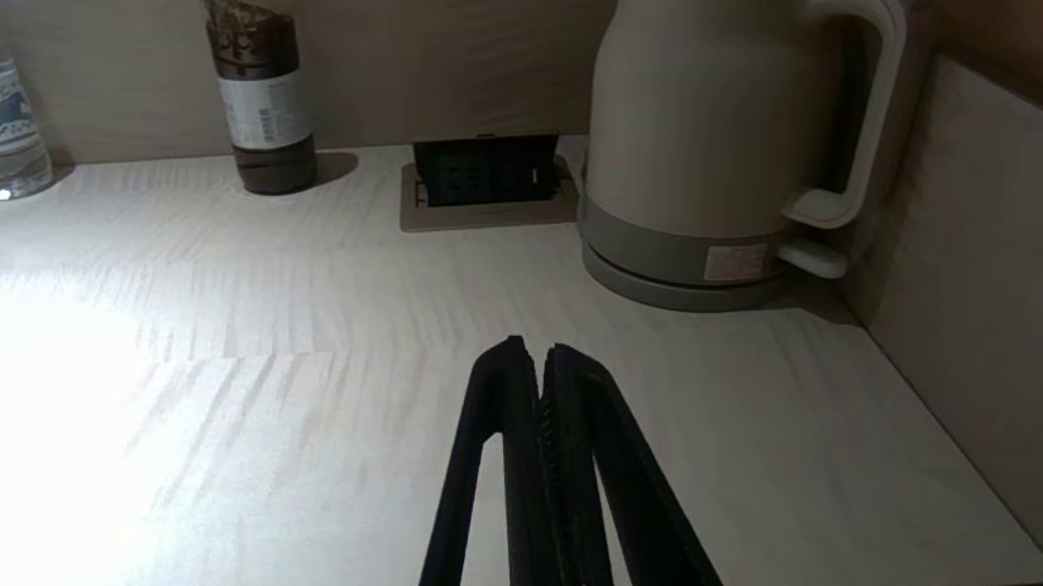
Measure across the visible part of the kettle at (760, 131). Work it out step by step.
True size ≈ 16.8 cm
Edges: (592, 113), (899, 146)
Size in pixels = √((899 - 592)² + (146 - 113)²) = 309 px
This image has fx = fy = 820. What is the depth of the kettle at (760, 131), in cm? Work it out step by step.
Distance from the camera = focal length × true size / size in pixels = 820 × 16.8 / 309 = 44.6 cm
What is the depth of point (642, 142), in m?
0.457
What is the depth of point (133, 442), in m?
0.421
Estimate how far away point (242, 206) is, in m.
0.643
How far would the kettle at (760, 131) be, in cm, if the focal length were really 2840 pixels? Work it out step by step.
Distance from the camera = focal length × true size / size in pixels = 2840 × 16.8 / 309 = 154.4 cm
